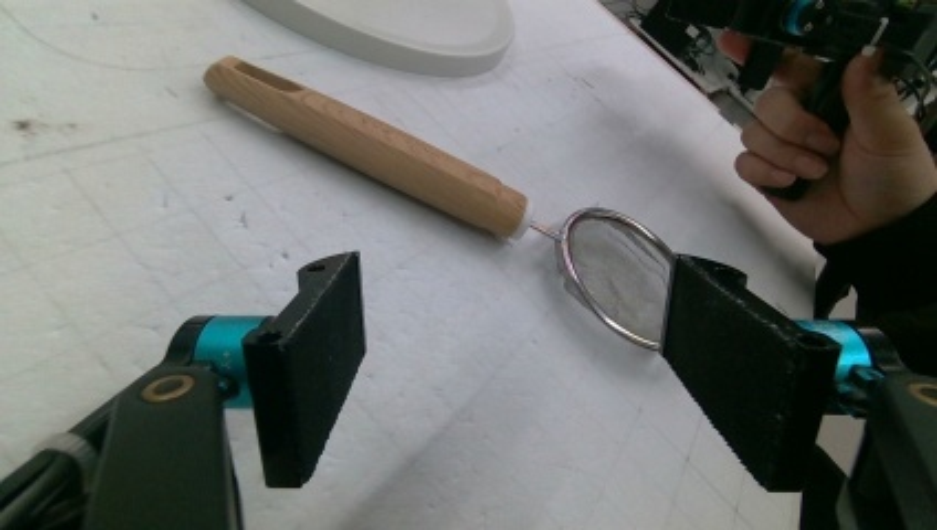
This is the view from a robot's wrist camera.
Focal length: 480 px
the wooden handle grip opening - 0.02 meters
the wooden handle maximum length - 0.12 meters
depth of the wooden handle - 0.17 meters
